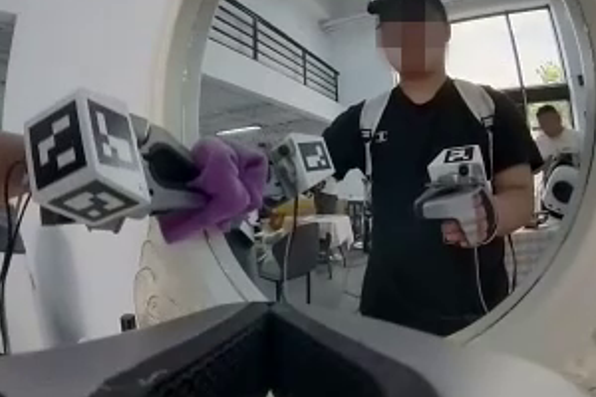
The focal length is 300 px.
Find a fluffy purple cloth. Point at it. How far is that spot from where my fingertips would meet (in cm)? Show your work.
Where the fingertips would meet: at (250, 298), depth ~ 10.7 cm
Fluffy purple cloth: at (233, 169), depth ~ 33.0 cm
Forward = object depth - fingertip depth = 33.0 - 10.7 = 22.3 cm
Right of the fingertips ~ -3.3 cm
Down from the fingertips ~ -3.9 cm
Distance = sqrt(forward**2 + right**2 + down**2) = sqrt(22.3**2 + (-3.3)**2 + (-3.9)**2) = 22.9 cm
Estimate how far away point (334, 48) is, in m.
6.493
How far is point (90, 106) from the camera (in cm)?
18.9
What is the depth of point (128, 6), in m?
0.465
